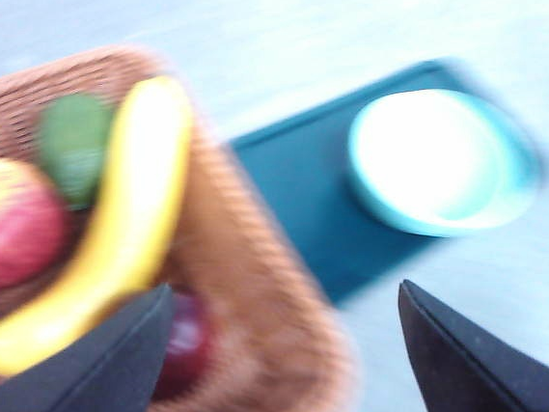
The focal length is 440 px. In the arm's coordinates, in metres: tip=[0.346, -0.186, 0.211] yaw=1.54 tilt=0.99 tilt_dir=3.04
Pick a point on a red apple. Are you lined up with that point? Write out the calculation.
Red apple: at (19, 208)
Where the gripper would land if lowered straight down: (263, 401)
Offset right in the image ~ -0.137 m
Offset up in the image ~ 0.085 m
Image right, in the arm's axes = (cos(yaw), sin(yaw)) = (cos(1.54), sin(1.54)) = (0.031, 1.000)
Image up, in the arm's axes = (-sin(yaw), cos(yaw)) = (-1.000, 0.031)
Move = offset right * image right + offset up * image up = -0.137 * (0.031, 1.000) + 0.085 * (-1.000, 0.031) = (-0.089, -0.134) m
Goal = tip + move = (0.346, -0.186) + (-0.089, -0.134) = (0.257, -0.320) m
Distance to move = sqrt((-0.089)**2 + (-0.134)**2) = 0.161 m
Lined up (within 0.02 m)? 0.161 >= 0.02, so no
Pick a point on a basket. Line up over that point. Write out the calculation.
Basket: at (281, 365)
Where the gripper would land if lowered straight down: (263, 401)
Offset right in the image ~ 0.011 m
Offset up in the image ~ 0.020 m
Image right, in the arm's axes = (cos(yaw), sin(yaw)) = (cos(1.54), sin(1.54)) = (0.031, 1.000)
Image up, in the arm's axes = (-sin(yaw), cos(yaw)) = (-1.000, 0.031)
Move = offset right * image right + offset up * image up = 0.011 * (0.031, 1.000) + 0.020 * (-1.000, 0.031) = (-0.020, 0.012) m
Goal = tip + move = (0.346, -0.186) + (-0.020, 0.012) = (0.326, -0.174) m
Distance to move = sqrt((-0.020)**2 + 0.012**2) = 0.023 m
Lined up to begin with (within 0.02 m)? 0.023 >= 0.02, so no
